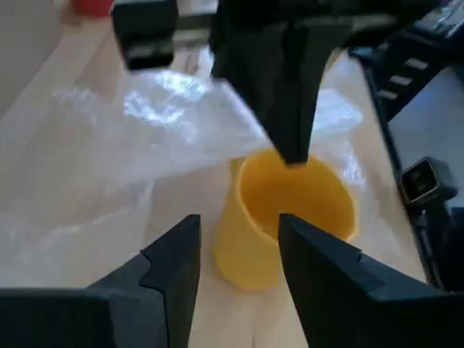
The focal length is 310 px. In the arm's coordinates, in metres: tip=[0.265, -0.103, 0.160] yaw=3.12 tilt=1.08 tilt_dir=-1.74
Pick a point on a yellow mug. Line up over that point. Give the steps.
Yellow mug: pixel (275, 188)
Spot straight below the gripper: (162, 343)
Error right in the picture ≈ 0.074 m
Error up in the picture ≈ 0.106 m
Picture right, in the arm's axes = (cos(yaw), sin(yaw)) = (cos(3.12), sin(3.12)) = (-1.000, 0.022)
Picture up, in the arm's axes = (-sin(yaw), cos(yaw)) = (-0.022, -1.000)
Move = error right * picture right + error up * picture up = 0.074 * (-1.000, 0.022) + 0.106 * (-0.022, -1.000) = (-0.076, -0.104) m
New position = tip + move = (0.265, -0.103) + (-0.076, -0.104) = (0.189, -0.207) m
Length of the move = sqrt((-0.076)^2 + (-0.104)^2) = 0.129 m
Lined up already (within 0.02 m)? 0.129 >= 0.02, so no
